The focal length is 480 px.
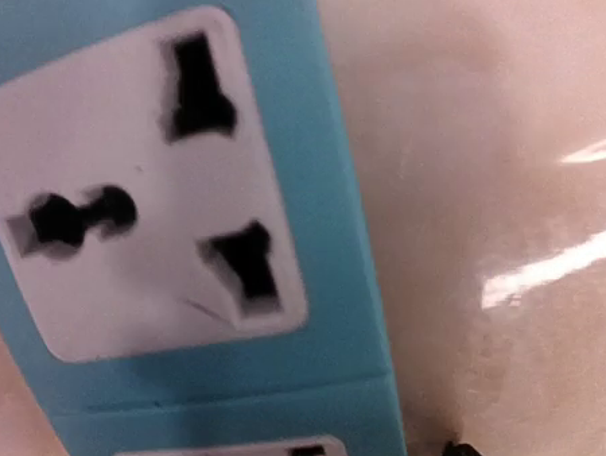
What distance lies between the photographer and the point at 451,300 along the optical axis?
8.2cm

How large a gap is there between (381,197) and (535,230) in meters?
0.028

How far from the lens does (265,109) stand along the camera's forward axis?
1.81 inches

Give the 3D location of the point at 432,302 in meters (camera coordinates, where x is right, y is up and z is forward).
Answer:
(0.023, -0.013, 0.082)

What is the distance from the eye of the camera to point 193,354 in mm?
55

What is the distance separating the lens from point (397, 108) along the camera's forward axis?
7.1cm

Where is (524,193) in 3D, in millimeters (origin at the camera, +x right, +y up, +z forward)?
(37, 6, 74)

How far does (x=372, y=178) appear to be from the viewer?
0.075 meters

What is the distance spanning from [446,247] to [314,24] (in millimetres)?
48

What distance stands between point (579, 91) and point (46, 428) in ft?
0.444

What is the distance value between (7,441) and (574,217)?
14.5cm

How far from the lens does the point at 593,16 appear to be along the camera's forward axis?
0.063 meters

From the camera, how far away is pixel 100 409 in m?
0.058

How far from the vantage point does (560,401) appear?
89 mm

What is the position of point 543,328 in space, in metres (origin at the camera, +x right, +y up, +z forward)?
(0.047, -0.019, 0.083)

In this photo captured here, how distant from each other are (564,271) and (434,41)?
48 millimetres

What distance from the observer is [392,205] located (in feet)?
0.251

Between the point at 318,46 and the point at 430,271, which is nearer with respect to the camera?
the point at 318,46

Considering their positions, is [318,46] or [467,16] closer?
[318,46]

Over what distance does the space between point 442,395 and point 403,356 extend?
1.3 centimetres

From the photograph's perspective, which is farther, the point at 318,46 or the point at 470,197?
the point at 470,197
